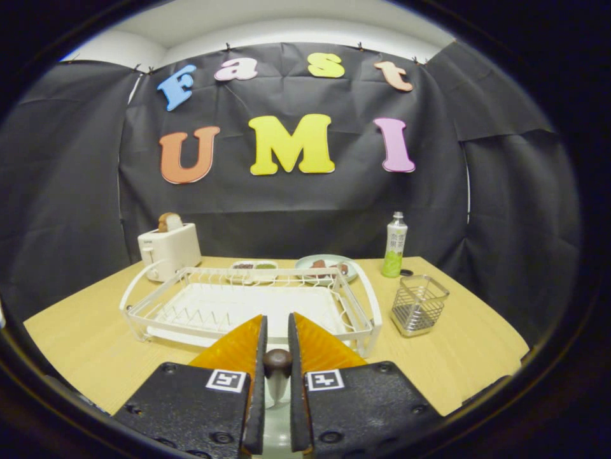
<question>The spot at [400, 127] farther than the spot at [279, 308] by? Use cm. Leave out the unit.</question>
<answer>35.8</answer>
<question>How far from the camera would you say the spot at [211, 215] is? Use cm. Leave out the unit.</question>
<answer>79.4</answer>
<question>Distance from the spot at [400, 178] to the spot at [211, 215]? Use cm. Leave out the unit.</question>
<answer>82.4</answer>
